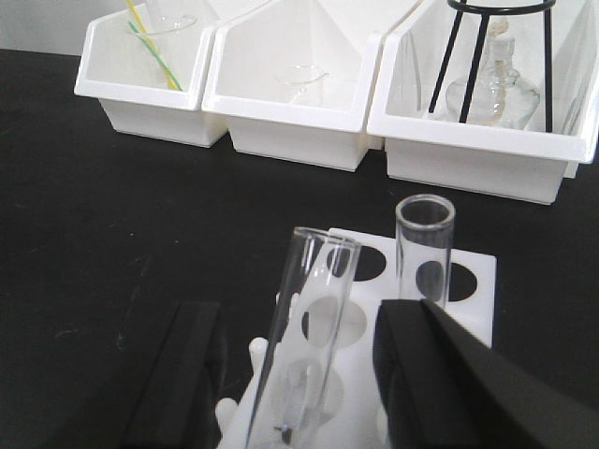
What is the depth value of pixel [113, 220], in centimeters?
40.0
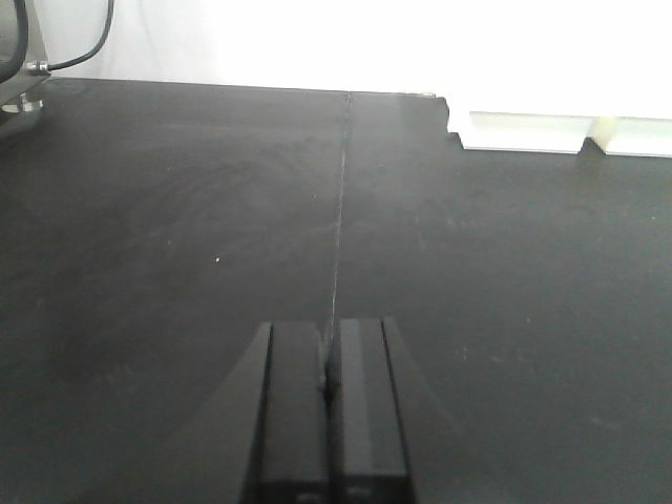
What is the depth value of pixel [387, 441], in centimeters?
7.7
